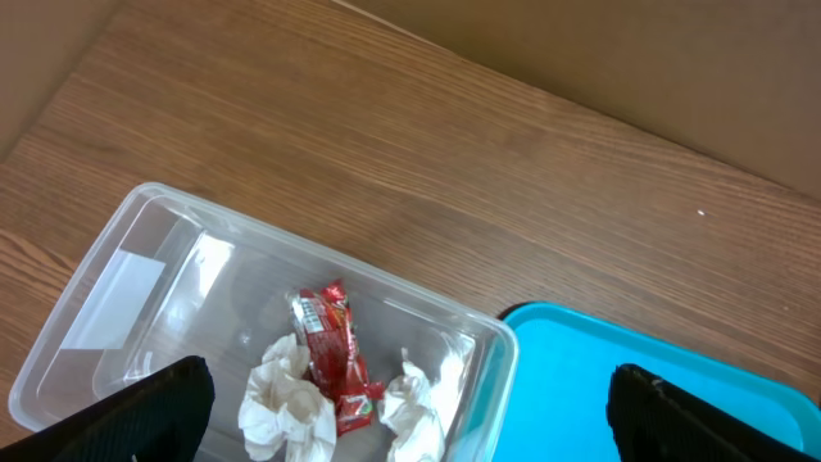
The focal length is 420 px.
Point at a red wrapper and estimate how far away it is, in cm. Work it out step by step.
Pixel: (323, 320)
Edges: (310, 290), (366, 425)
Apparent span = √((366 - 310)² + (425 - 290)²) = 146 px
True span ≈ 12.2 cm
Distance = focal length · true span / apparent span = 420 · 12.2 / 146 = 35.1 cm
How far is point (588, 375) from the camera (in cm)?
38.5
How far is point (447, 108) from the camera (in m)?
0.457
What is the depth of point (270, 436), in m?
0.307
